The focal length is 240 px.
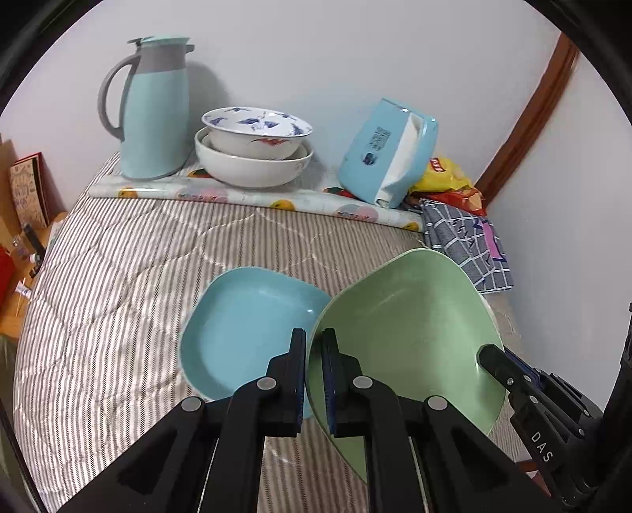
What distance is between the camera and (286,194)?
36.1cm

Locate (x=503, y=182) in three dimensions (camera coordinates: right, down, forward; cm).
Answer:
(59.4, -28.6, 53.9)

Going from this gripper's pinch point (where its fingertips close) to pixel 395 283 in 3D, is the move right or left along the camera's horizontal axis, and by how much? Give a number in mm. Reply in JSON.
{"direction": "right", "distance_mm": 56}

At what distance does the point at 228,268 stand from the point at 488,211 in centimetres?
77.8

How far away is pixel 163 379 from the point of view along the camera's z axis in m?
0.182

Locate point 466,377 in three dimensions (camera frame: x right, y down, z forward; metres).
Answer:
(0.117, 0.077, 0.144)

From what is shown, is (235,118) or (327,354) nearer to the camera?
(327,354)

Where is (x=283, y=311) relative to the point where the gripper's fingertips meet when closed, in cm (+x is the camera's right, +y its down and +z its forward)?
(-2.9, 0.3, 11.7)

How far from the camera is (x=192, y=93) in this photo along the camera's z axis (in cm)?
32.1

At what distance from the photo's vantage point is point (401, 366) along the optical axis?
0.464ft

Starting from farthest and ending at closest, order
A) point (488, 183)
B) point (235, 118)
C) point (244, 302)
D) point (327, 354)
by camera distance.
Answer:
point (488, 183)
point (235, 118)
point (244, 302)
point (327, 354)

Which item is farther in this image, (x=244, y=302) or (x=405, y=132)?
(x=405, y=132)

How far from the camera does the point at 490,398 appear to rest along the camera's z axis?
123mm

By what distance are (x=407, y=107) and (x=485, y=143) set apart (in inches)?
15.62

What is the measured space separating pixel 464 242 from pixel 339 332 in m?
0.415

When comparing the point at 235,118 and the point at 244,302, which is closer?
the point at 244,302

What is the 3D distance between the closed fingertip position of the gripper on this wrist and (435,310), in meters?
0.095

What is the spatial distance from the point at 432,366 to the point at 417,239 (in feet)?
1.123

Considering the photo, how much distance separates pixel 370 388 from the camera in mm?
73

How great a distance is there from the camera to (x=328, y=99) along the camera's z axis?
392 millimetres

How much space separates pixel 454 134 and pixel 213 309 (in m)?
0.662

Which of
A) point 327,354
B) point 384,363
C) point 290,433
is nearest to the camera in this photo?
point 290,433

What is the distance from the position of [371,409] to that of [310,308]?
186 millimetres

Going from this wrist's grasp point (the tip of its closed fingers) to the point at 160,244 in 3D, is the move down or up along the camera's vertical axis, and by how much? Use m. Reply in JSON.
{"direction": "up", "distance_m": 0.072}

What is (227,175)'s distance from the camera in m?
0.306

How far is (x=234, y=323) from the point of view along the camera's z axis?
0.761ft

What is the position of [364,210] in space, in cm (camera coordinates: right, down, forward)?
(8.8, -10.8, 39.1)
